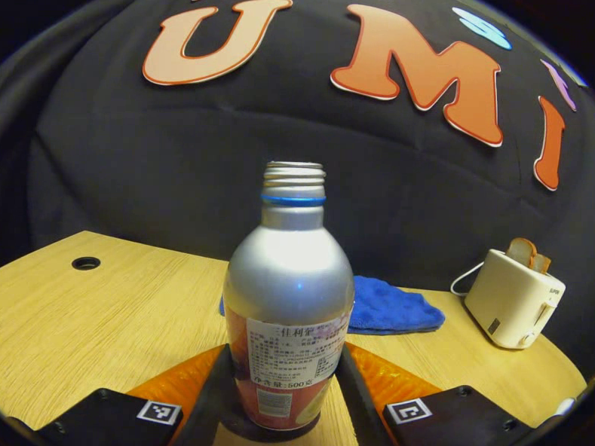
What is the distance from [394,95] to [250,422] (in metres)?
0.524

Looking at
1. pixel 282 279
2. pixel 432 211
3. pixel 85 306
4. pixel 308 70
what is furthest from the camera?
pixel 432 211

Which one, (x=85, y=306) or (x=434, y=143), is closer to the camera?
(x=85, y=306)

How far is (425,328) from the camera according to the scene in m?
0.308

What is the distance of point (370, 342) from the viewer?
27.1cm

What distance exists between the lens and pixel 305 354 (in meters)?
0.090

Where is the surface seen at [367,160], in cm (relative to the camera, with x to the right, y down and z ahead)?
(11.8, -11.9, 38.1)

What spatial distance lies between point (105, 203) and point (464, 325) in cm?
78.6

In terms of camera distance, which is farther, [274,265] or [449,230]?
[449,230]

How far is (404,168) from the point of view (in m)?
0.386

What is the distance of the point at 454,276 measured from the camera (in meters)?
0.476

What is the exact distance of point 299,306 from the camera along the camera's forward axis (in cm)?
8.5

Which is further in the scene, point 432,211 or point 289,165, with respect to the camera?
point 432,211

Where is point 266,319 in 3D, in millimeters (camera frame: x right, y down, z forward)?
(-12, 42, 85)

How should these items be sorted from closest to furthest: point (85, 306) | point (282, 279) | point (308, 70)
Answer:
point (282, 279)
point (85, 306)
point (308, 70)

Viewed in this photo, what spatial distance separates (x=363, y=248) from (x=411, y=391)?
0.366 metres

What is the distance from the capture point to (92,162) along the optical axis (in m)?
0.354

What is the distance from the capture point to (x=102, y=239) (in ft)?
1.292

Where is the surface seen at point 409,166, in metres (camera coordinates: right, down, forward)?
(0.197, -0.117, 0.385)

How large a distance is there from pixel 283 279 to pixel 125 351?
232 mm

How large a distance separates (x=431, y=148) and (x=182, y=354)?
0.514 metres

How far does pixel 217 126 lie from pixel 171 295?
0.311m

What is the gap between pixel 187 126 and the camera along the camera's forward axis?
35.1cm
